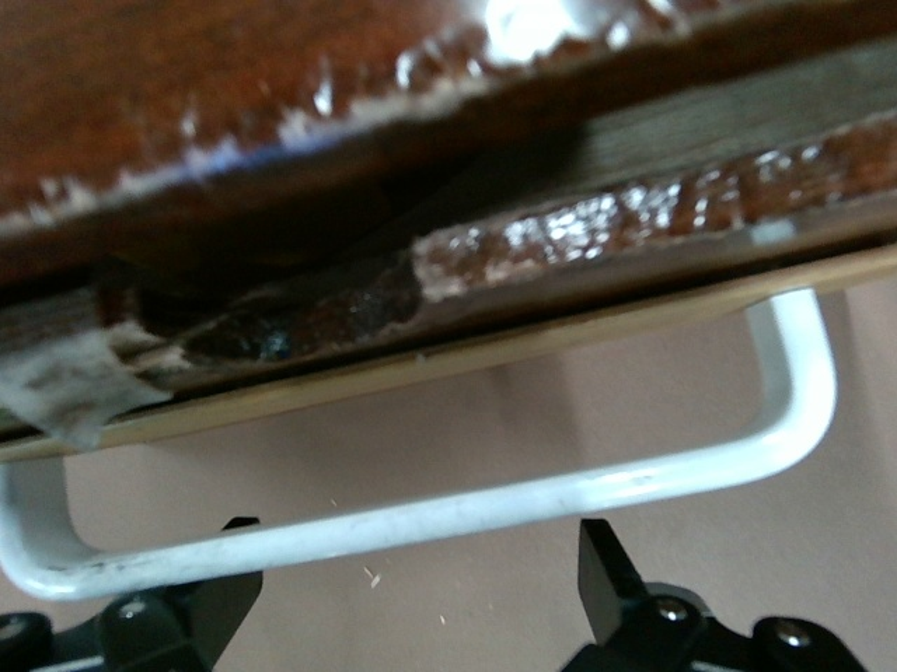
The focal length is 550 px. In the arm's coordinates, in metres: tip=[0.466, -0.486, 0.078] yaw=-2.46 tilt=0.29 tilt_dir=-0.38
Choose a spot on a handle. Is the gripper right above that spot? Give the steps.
Handle: at (45, 556)
Going straight down, the gripper lands at: (460, 507)
Gap right in the picture ≈ -0.071 m
Gap up in the picture ≈ 0.008 m (as if seen from straight overhead; perspective puts the point's pixel below the landing spot)
Picture right, in the arm's axes = (cos(yaw), sin(yaw)) = (cos(-2.46), sin(-2.46)) = (-0.777, -0.630)
Picture up, in the arm's axes = (-sin(yaw), cos(yaw)) = (0.630, -0.777)
Move = gap right · picture right + gap up · picture up = -0.071 · (-0.777, -0.630) + 0.008 · (0.630, -0.777) = (0.060, 0.039) m
Target = tip + move = (0.466, -0.486) + (0.060, 0.039) = (0.526, -0.447) m
Length of the move = √(0.060² + 0.039²) = 0.072 m
Lined up (within 0.02 m)? 0.072 ≥ 0.02, so no
